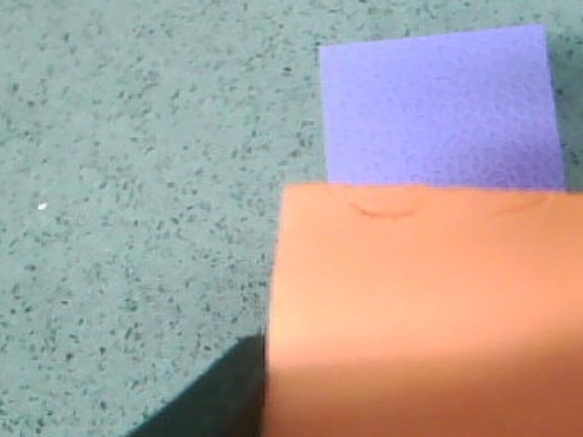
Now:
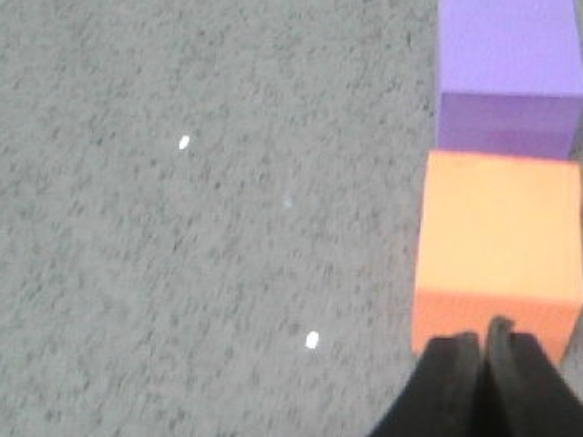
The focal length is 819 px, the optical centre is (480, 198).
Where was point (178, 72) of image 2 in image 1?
out of view
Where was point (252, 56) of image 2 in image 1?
[93, 120]
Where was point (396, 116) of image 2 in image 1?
hidden
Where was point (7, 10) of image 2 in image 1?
out of view
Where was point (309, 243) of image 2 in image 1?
hidden
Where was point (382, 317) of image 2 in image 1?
out of view
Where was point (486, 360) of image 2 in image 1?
on the gripper
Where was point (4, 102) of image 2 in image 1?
out of view
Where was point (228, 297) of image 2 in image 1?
out of view
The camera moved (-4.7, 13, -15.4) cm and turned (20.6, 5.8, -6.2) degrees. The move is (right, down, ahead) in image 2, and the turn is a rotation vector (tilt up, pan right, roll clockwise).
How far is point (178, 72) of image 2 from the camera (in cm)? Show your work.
Match in image 1: out of view, so can't triangulate
Estimated depth ≈ 41.1 cm
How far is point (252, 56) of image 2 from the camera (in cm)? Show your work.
Match in image 1: (93, 120)
Lens distortion: small
Without the rotation = (93, 120) rotated by (-20.6, -5.8, 6.2) degrees = (-30, 373)
Shift in y = 373 − 56 = 317 px
Pixels from centre = 373 − 198 = 175 px
Depth = (focal length × move down − pixels from centre × move ahead) ÷ shift = (819 × 13 − 175 × (-15.4)) ÷ 317 = (10647 − (-2695)) ÷ 317 = 13342 ÷ 317 = 42.1 cm
